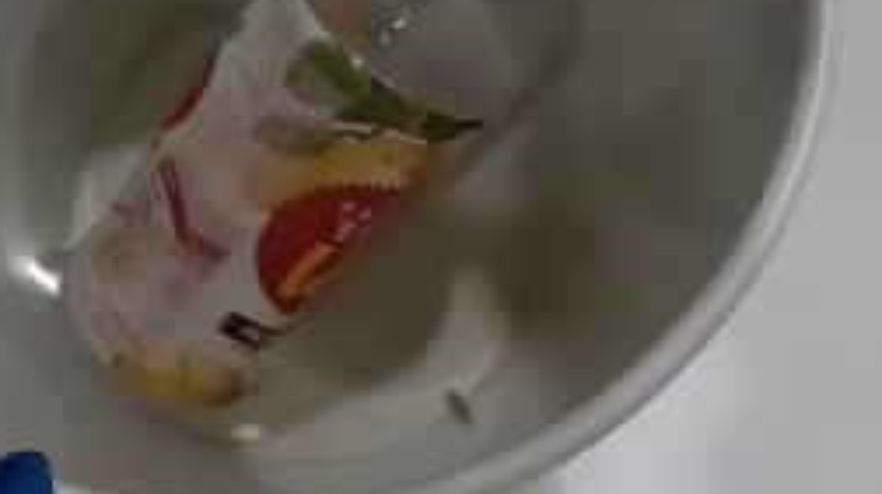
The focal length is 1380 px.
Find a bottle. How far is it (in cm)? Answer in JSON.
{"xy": [358, 68], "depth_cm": 31.9}
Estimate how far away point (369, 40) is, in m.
0.318
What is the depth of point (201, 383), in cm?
40.1
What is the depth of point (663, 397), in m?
0.458
